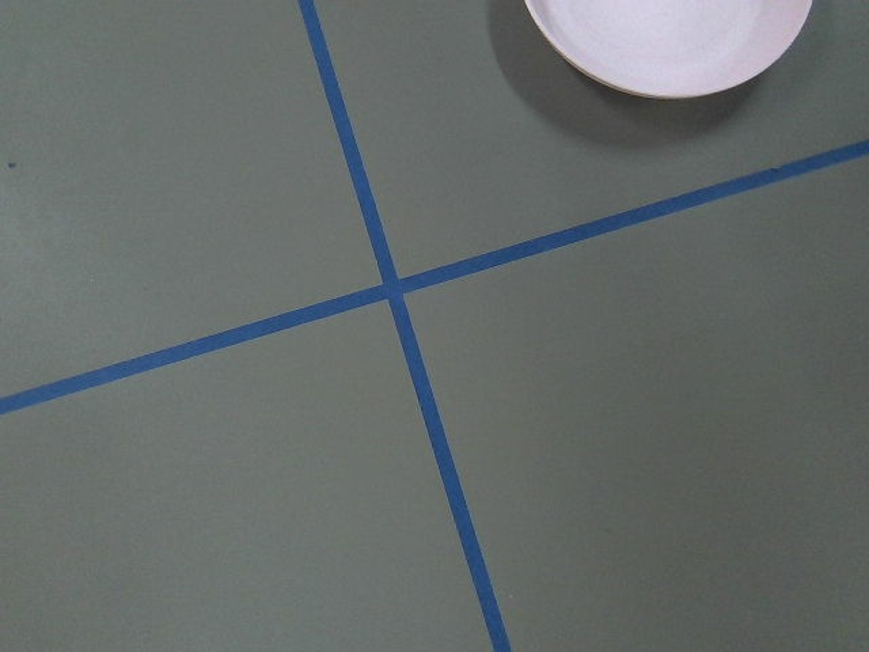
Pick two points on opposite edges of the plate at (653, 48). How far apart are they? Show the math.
True size ≈ 15.0 cm
Edges: (556, 49), (786, 49)
Size in pixels = 786 - 556 = 230 px
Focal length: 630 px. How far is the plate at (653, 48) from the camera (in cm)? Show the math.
Depth = focal length * true size / size in pixels = 630 * 15.0 / 230 = 41.1 cm
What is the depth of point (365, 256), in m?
0.413
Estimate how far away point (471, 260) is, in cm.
41.4
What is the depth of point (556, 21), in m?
0.425
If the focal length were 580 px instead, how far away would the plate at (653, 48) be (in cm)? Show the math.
Depth = focal length * true size / size in pixels = 580 * 15.0 / 230 = 37.8 cm
